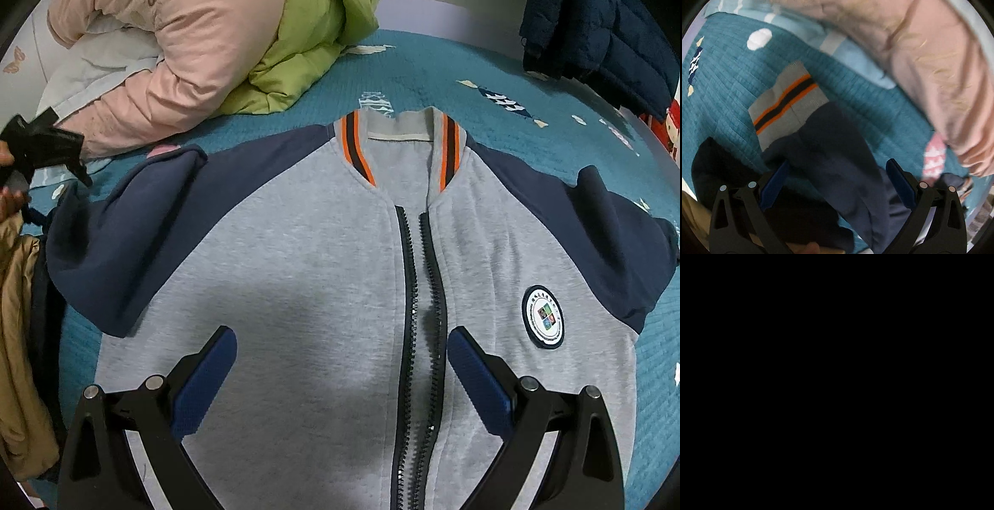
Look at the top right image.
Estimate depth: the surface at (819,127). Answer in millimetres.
approximately 100 mm
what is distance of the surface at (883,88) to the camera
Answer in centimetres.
approximately 12.7 cm
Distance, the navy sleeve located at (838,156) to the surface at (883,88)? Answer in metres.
approximately 0.091 m
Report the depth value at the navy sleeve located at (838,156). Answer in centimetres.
approximately 9.8 cm
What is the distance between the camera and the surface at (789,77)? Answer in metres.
approximately 0.115 m
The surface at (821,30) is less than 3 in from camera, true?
no
